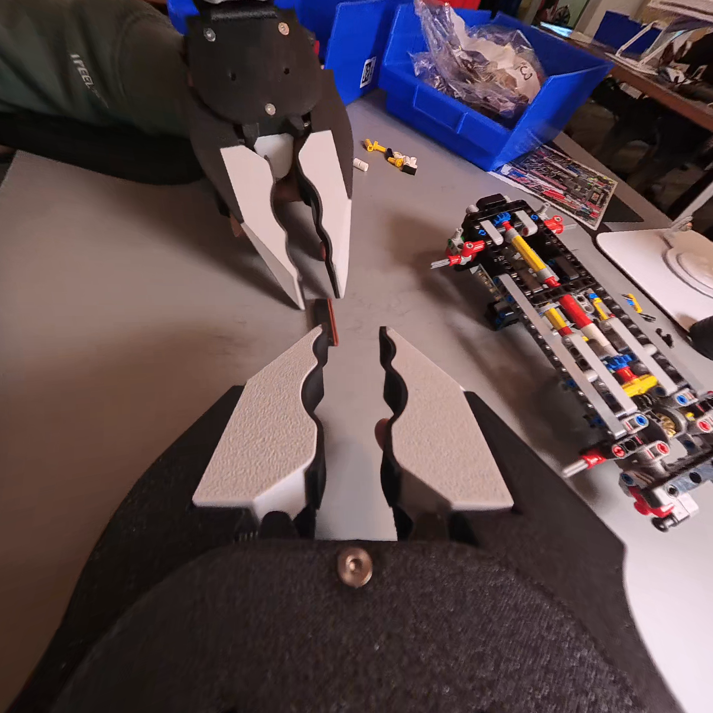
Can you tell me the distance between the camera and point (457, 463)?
71 mm

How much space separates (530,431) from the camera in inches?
7.80

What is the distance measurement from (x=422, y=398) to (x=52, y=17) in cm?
34.7

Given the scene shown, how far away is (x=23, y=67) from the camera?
214 mm

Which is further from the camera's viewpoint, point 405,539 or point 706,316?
point 706,316

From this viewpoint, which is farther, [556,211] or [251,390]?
[556,211]

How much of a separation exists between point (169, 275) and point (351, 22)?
1.155 ft

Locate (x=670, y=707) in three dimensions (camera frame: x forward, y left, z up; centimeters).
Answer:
(4.0, -4.2, -4.7)

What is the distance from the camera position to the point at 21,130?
236 millimetres

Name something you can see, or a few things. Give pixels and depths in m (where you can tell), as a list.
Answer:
- blue bins (482,96): 0.372 m
- lego chassis (571,328)

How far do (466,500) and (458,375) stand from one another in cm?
15.6

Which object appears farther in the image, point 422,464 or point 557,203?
point 557,203

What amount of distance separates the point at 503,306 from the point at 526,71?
1.318ft

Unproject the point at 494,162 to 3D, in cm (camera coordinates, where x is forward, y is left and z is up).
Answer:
(38.0, -17.5, 24.7)

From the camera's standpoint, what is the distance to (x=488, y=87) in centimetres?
37.3

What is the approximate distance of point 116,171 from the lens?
246 millimetres

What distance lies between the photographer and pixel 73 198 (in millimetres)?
227

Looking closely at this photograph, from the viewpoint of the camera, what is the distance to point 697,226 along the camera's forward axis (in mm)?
1742
